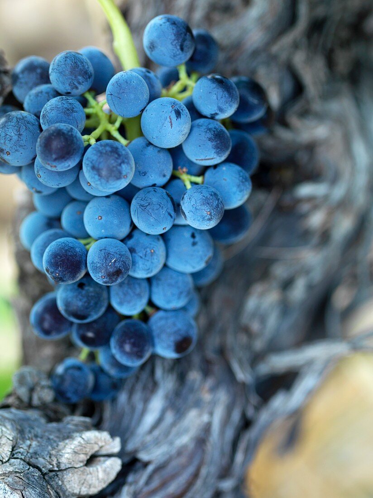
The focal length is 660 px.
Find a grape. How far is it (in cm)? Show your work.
Location: (168, 40)
Opposite edges: (149, 22), (188, 59)
Span in the image = √((188 − 149)² + (59 − 22)²) = 54 px
Actual span ≈ 1.4 cm
Distance from the camera = focal length × actual span ÷ span in the image = 660 × 1.4 ÷ 54 = 17.1 cm
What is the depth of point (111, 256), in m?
0.166
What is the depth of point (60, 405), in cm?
19.7
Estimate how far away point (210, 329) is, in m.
0.221
